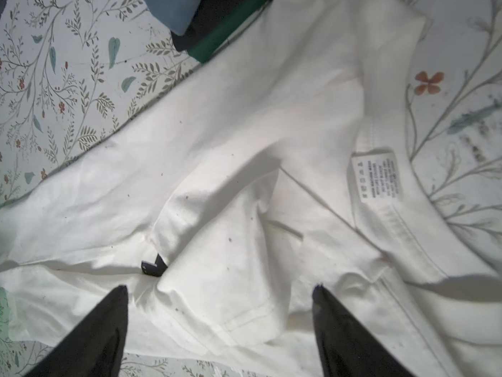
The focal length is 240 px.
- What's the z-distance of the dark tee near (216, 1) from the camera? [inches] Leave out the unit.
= 6.5
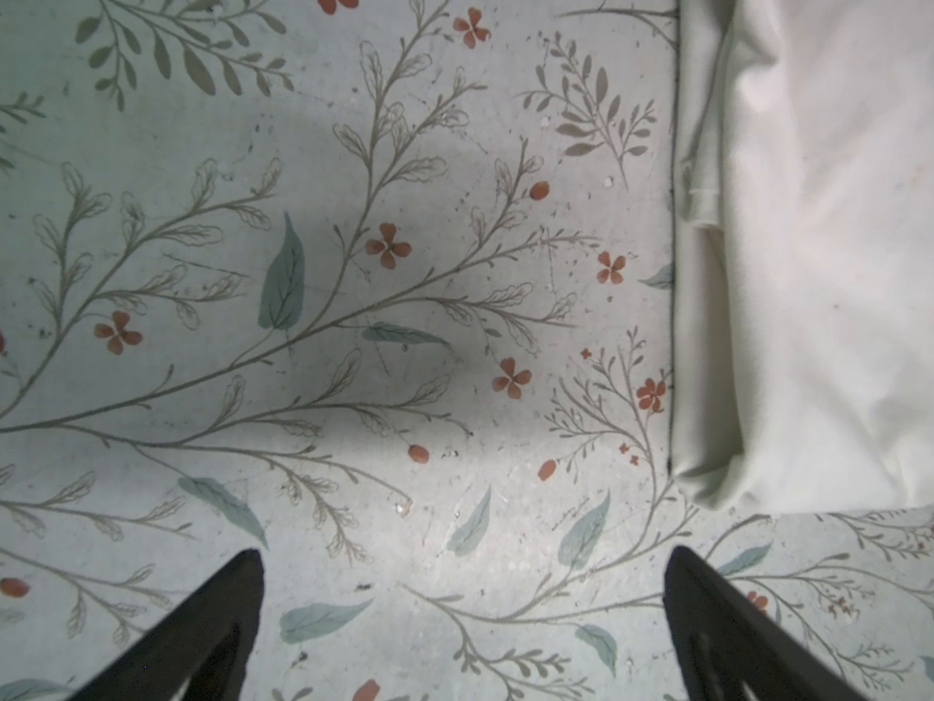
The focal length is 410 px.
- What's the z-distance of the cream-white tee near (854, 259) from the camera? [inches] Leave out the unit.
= 6.5
